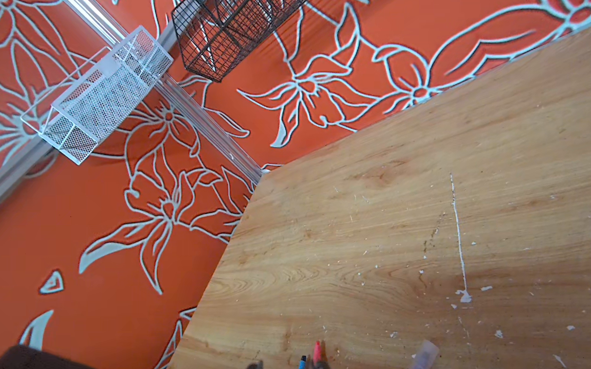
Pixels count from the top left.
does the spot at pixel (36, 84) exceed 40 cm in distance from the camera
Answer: yes
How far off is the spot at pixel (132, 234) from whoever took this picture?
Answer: 68.4 cm
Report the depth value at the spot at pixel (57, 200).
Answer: 60.4 cm
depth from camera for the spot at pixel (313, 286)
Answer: 48.1 cm
